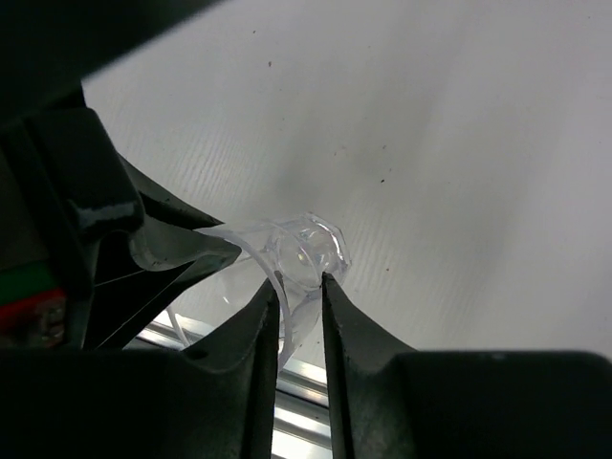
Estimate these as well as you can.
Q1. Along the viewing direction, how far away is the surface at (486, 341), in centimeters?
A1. 29.1 centimeters

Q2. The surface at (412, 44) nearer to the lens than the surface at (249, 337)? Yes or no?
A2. No

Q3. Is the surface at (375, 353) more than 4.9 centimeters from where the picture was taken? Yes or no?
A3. Yes

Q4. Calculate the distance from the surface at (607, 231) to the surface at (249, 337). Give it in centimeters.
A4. 31.4 centimeters

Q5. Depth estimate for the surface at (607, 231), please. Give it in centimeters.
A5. 28.3 centimeters

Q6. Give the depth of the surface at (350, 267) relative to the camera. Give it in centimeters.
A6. 28.6 centimeters

